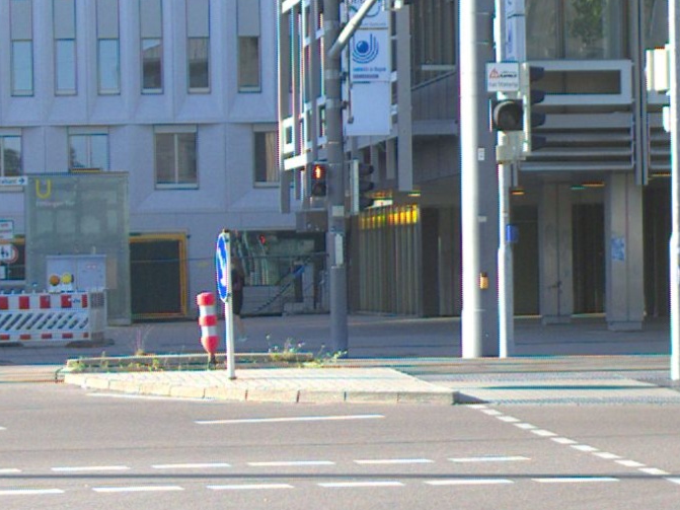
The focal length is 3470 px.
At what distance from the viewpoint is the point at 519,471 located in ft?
72.2

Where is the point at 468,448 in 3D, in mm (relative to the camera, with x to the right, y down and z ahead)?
(902, 1347, 24329)

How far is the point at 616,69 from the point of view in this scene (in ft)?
219

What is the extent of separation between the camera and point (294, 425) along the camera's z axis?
26.5m

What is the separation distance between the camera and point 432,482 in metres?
21.2

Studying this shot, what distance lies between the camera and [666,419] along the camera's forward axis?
2652 cm

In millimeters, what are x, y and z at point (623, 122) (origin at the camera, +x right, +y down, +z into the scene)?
(5378, -2491, 65794)

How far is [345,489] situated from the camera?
20.9m

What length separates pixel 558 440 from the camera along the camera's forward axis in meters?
24.8

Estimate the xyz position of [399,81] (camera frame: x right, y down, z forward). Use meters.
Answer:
(1.15, -3.32, 66.97)

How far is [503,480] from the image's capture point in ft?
70.7

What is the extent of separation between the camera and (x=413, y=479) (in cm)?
2166
